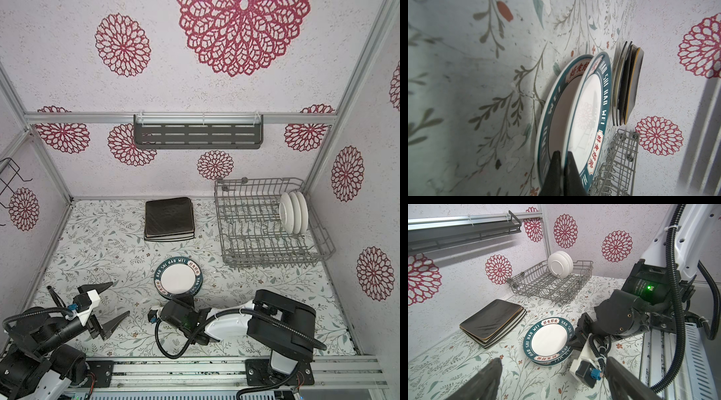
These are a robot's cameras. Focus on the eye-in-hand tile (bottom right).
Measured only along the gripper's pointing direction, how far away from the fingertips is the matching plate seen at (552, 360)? Roughly 15.5 centimetres.
